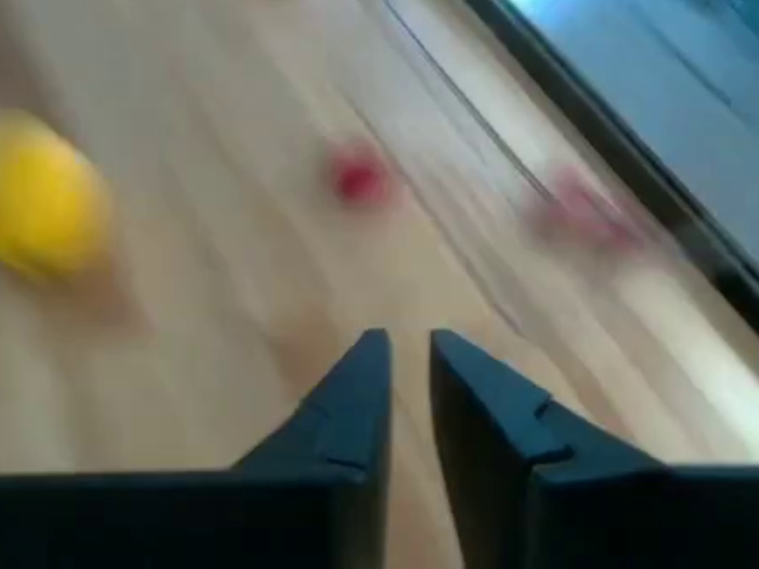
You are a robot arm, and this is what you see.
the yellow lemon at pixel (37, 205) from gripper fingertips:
192 millimeters
